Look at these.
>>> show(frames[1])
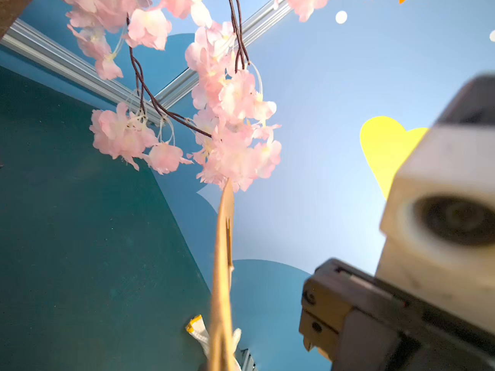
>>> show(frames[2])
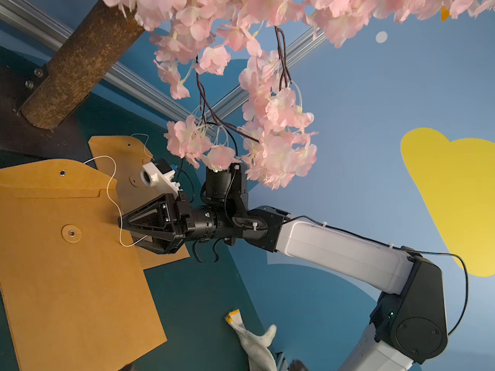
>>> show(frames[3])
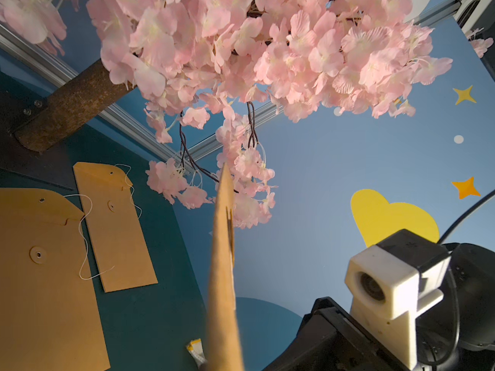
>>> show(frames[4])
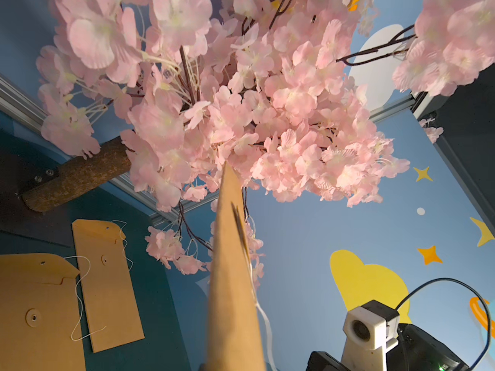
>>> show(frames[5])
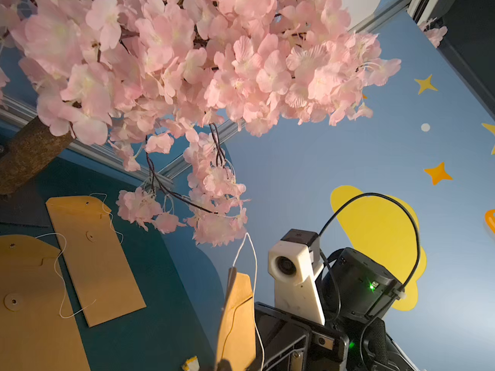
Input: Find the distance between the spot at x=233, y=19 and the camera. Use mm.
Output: About 299 mm.
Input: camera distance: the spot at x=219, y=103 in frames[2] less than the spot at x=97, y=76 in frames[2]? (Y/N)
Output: N.
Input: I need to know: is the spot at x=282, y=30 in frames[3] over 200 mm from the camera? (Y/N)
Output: Y.
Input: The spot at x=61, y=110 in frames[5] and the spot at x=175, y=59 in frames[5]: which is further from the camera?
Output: The spot at x=175, y=59 in frames[5].
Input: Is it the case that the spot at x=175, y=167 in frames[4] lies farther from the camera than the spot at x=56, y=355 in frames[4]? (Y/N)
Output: N.
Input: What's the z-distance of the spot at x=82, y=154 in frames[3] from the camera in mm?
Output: About 486 mm.
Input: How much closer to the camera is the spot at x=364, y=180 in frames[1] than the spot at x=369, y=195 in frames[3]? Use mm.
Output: 103 mm.
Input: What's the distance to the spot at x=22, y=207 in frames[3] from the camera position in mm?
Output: About 305 mm.
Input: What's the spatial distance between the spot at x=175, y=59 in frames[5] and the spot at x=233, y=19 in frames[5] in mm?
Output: About 82 mm.
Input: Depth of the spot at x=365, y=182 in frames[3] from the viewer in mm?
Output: About 787 mm.
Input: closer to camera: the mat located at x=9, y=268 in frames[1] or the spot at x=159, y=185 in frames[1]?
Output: The mat located at x=9, y=268 in frames[1].
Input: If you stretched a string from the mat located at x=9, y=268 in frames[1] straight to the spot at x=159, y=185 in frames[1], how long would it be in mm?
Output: About 443 mm.
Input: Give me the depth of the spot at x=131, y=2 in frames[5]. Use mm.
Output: About 247 mm.
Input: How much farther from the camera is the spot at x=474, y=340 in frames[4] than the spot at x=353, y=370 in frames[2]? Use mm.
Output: 330 mm.
